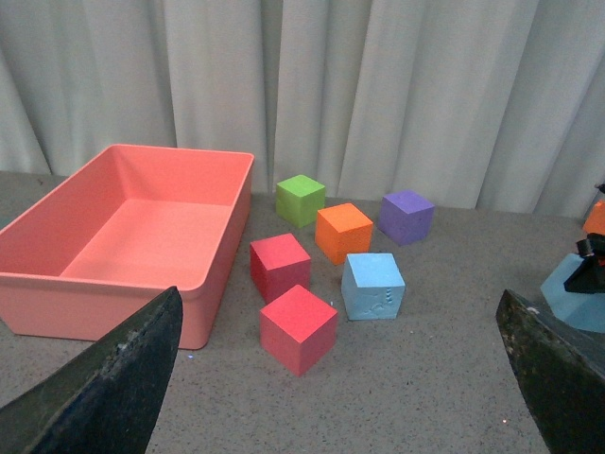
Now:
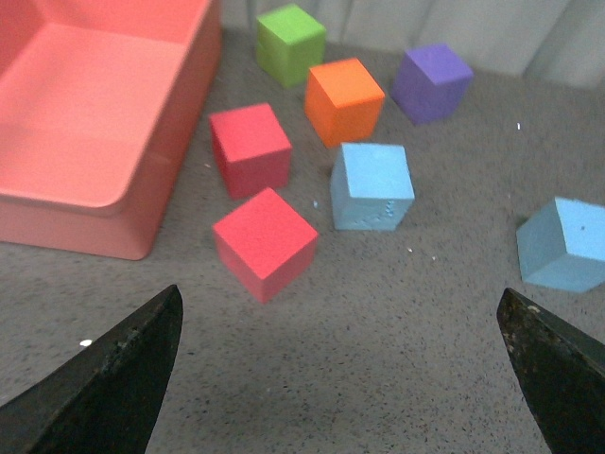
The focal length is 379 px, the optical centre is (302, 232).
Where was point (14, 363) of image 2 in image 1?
hidden
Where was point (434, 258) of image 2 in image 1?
[431, 336]
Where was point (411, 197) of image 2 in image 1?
[403, 285]
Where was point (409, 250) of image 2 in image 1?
[410, 331]
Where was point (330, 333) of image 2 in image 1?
[356, 396]
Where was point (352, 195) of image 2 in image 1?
[359, 286]
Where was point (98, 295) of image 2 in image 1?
hidden
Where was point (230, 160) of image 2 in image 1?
[267, 269]
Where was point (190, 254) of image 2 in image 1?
[237, 344]
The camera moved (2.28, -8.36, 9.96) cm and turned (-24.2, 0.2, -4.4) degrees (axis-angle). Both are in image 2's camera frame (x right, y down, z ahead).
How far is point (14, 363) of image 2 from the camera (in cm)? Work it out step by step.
Match in image 1: hidden, so can't triangulate
Depth: about 27.2 cm
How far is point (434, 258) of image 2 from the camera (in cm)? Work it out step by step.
Match in image 1: (431, 336)
Lens distortion: small
Corrected for the turn = (431, 336) rotated by (24.2, -0.2, 4.4) degrees = (424, 182)
Shift in y = 182 - 258 = -76 px
Pixels from centre = 182 - 232 = -50 px
Depth = (focal length * move down - pixels from centre * move ahead) / shift = (379 * (-8.36) - (-50) * 9.96) / (-76) = (-3168.44 - (-498)) / (-76) = -2670.44 / (-76) = 35.1 cm
